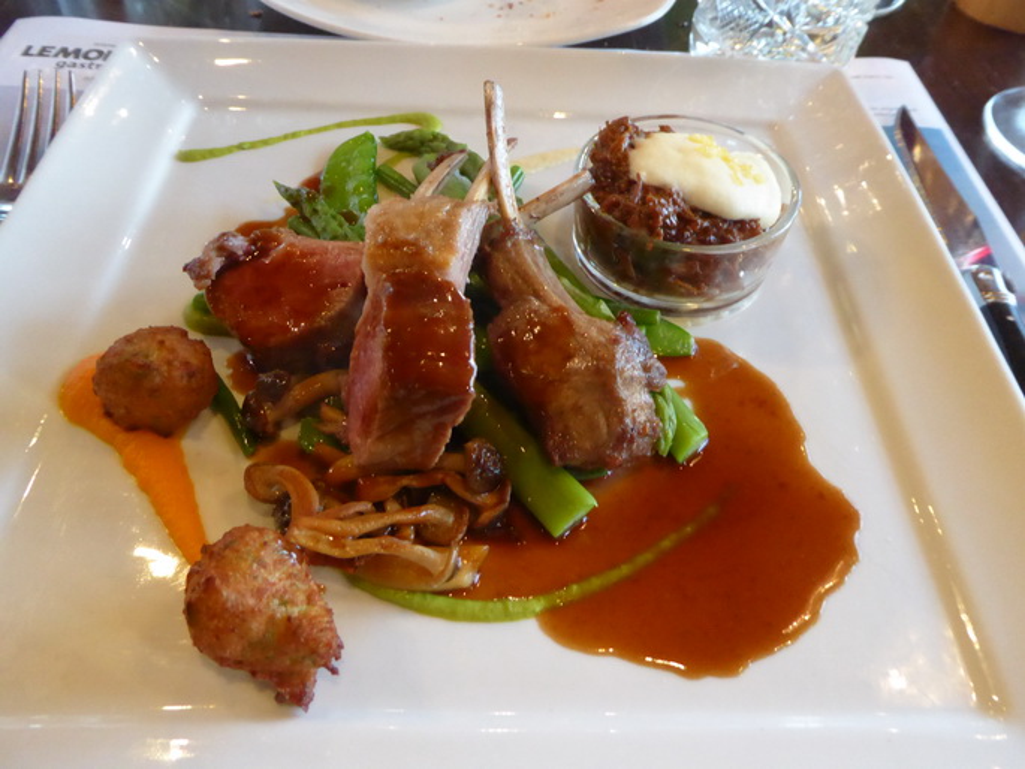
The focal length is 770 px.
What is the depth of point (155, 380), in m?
0.20
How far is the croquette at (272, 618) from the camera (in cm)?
17.7
